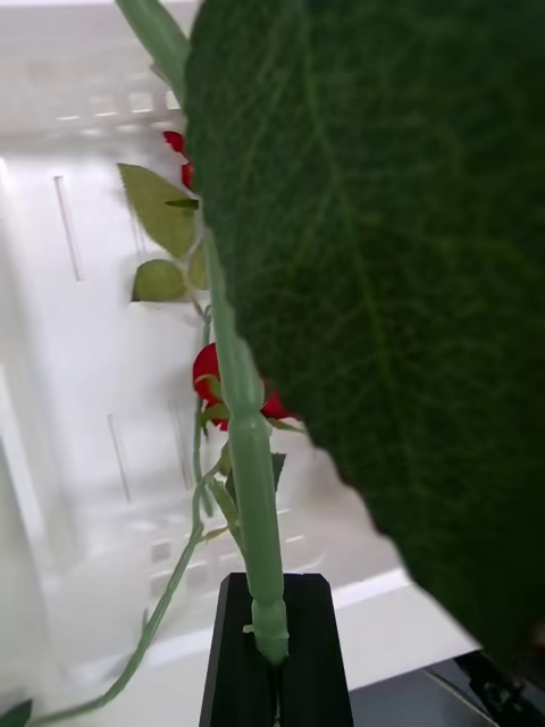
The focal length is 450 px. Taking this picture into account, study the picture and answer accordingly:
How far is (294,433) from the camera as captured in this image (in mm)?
372

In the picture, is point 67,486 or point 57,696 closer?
point 67,486

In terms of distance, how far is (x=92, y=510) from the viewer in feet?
1.135

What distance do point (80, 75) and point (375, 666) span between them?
21.33 inches

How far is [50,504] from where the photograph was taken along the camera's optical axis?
1.078 ft

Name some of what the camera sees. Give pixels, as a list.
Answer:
- green stem (244, 431)

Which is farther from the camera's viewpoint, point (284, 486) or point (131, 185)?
point (284, 486)

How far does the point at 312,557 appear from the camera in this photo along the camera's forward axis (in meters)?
0.311

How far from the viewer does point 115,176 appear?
1.047ft

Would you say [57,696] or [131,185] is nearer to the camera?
[131,185]

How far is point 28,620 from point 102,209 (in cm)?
33.0

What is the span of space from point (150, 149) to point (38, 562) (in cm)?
30.6

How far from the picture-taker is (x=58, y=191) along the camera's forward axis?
314 millimetres

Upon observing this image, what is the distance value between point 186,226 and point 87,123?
3.82 inches

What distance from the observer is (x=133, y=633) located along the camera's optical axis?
0.269 meters

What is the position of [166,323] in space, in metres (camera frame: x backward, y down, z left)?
(-0.340, -0.032, 0.076)

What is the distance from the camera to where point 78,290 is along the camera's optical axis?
1.067ft

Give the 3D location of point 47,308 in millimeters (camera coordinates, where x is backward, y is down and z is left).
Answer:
(-322, -41, 159)
